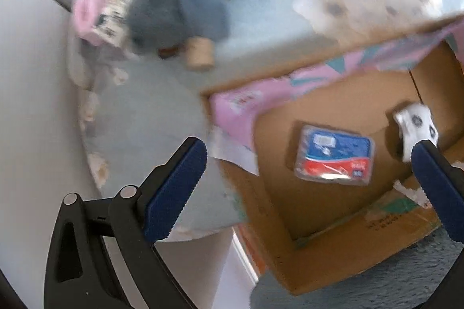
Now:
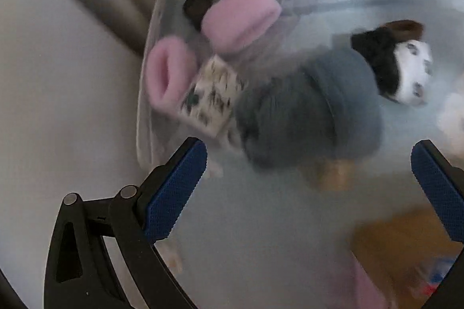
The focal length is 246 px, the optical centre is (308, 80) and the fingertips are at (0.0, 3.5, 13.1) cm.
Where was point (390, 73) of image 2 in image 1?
out of view
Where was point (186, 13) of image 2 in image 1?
out of view
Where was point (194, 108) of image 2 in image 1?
[101, 26]
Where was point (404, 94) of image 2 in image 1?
out of view
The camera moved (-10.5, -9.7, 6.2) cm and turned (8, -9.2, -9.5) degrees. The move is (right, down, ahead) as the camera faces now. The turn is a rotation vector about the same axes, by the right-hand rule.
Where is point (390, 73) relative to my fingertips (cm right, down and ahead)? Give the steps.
Match in image 1: out of view, so can't triangulate
Depth ≈ 23.3 cm
Right of the camera ≈ 8.0 cm
Down from the camera ≈ -0.7 cm
From the fingertips = (right, down, depth) - fingertips = (8.0, -0.7, 23.3) - (0.0, 3.5, 13.1) = (8.0, -4.2, 10.2) cm
Would closing now pinch that exact spot? no
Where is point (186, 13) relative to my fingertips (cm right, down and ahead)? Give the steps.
Match in image 1: out of view, so can't triangulate
Depth ≈ 25.6 cm
Right of the camera ≈ -14.4 cm
Down from the camera ≈ -7.9 cm
From the fingertips = (right, down, depth) - fingertips = (-14.4, -7.9, 25.6) - (0.0, 3.5, 13.1) = (-14.4, -11.4, 12.5) cm
Would closing now pinch that exact spot? no
